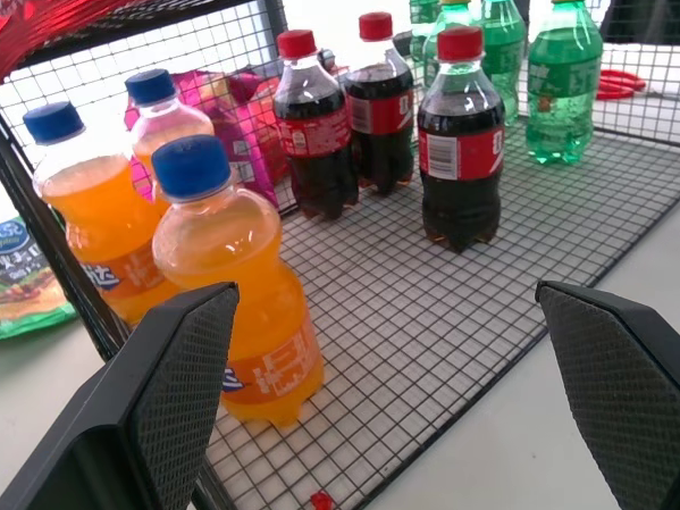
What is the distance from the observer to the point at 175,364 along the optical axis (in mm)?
70

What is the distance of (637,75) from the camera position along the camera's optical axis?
0.559m

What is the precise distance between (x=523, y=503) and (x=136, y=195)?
0.283 m

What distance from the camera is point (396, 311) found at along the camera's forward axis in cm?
30.9

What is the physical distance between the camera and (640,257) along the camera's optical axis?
0.311m

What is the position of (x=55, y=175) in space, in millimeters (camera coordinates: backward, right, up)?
(-258, -166, 46)

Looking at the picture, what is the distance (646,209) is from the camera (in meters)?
0.352

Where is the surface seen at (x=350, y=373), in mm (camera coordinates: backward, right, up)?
(-275, 6, -73)

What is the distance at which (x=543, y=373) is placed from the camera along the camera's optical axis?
250mm

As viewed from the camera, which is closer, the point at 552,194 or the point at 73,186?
the point at 73,186

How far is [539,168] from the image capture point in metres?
0.431

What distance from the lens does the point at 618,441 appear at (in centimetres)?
7.4

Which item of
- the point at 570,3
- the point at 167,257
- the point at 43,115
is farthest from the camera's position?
the point at 570,3

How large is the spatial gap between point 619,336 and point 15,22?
174mm

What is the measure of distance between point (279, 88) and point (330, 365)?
220 mm

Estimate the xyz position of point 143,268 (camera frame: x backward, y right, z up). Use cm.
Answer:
(-30.6, -13.5, -1.0)

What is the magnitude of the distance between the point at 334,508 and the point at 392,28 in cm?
33.6

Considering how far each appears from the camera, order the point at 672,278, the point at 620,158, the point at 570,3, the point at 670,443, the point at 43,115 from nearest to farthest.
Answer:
the point at 670,443
the point at 43,115
the point at 672,278
the point at 570,3
the point at 620,158

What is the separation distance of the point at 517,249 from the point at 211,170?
25.2 cm

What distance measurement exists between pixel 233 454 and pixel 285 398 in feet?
0.154

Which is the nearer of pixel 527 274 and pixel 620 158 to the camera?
pixel 527 274

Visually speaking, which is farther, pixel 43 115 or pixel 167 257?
pixel 43 115

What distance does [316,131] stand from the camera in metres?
0.352
